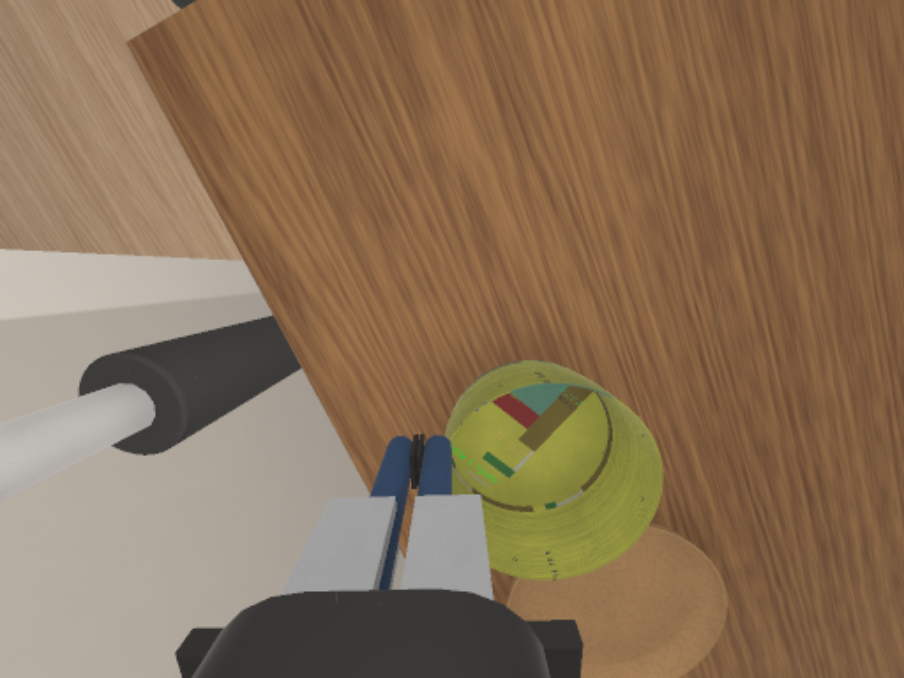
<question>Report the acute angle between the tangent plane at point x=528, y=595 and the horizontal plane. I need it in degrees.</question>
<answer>2</answer>
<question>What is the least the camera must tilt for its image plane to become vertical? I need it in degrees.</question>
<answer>78</answer>
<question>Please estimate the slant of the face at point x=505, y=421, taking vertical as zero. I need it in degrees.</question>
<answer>90</answer>
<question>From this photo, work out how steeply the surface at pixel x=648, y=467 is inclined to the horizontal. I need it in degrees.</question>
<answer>89</answer>
